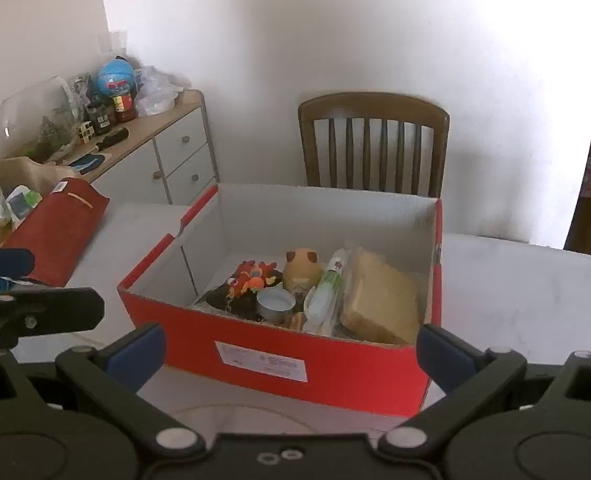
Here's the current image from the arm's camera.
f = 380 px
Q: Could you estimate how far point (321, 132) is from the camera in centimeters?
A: 117.1 centimeters
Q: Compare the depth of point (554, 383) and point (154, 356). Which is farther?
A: point (154, 356)
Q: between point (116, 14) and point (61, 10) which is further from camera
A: point (116, 14)
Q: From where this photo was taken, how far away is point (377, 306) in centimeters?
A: 35.0 centimeters
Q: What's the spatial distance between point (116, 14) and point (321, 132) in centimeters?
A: 85.2 centimeters
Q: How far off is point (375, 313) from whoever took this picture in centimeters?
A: 34.1 centimeters
